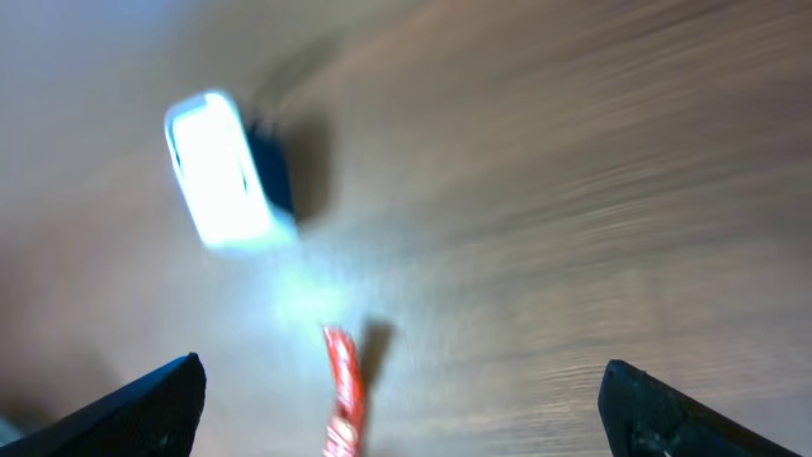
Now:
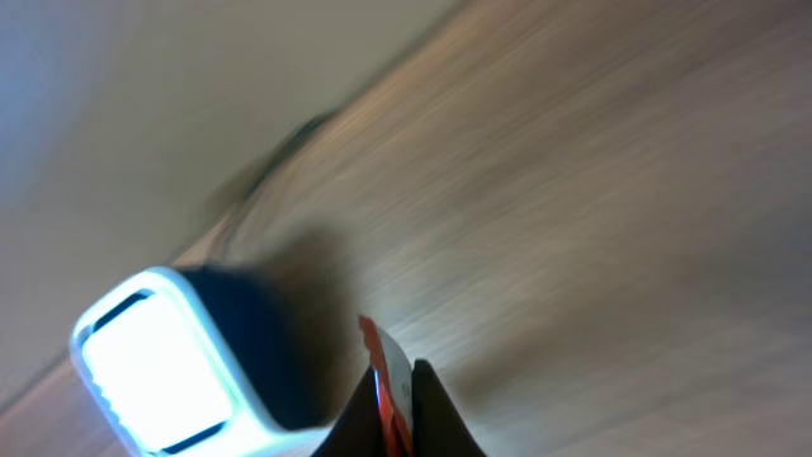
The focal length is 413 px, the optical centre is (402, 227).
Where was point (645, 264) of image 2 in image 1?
[476, 156]
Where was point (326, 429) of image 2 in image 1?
[290, 218]
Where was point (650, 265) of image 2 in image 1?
[478, 158]
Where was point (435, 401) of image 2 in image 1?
on the gripper
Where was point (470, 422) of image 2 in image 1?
[370, 226]
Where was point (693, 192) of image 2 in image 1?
[509, 124]
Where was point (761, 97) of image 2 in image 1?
[552, 83]
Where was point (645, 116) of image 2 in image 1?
[500, 79]
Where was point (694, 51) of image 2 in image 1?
[533, 50]
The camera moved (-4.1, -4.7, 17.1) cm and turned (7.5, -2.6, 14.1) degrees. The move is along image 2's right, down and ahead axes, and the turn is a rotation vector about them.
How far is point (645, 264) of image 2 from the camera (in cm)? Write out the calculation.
In image 1: (476, 156)
Lens distortion: small
With the camera's turn undone = (476, 156) rotated by (-7.5, 2.6, -14.1) degrees = (481, 192)
Disparity in x = 481 − 645 = -164 px
Pixels from centre = 481 − 402 = 79 px
Depth = (focal length × move right − pixels from centre × move ahead) / disparity = (413 × (-4.1) − 79 × 17.1) / (-164) = (-1693.3 − 1350.9) / (-164) = -3044.2 / (-164) = 18.6 cm
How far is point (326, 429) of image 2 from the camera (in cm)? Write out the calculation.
In image 1: (290, 218)
Lens distortion: small
With the camera's turn undone = (290, 218) rotated by (-7.5, 2.6, -14.1) degrees = (317, 297)
Disparity in y = 297 − 429 = -132 px
Pixels from centre = 297 − 227 = 70 px
Depth = (focal length × move down − pixels from centre × move ahead) / disparity = (413 × (-4.7) − 70 × 17.1) / (-132) = (-1941.1 − 1197) / (-132) = -3138.1 / (-132) = 23.8 cm
